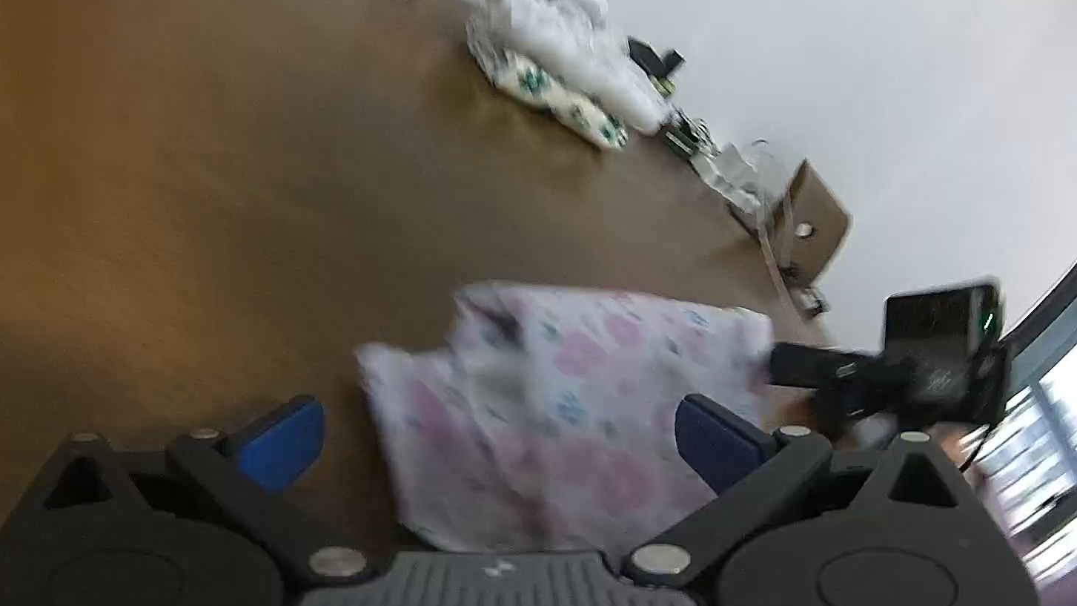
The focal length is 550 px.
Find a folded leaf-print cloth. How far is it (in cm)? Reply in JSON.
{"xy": [554, 96], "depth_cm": 52.5}
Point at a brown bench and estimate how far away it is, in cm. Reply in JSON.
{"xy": [137, 177], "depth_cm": 17.2}
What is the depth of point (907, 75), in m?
1.00
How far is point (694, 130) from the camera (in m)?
0.95
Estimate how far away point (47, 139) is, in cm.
14.9
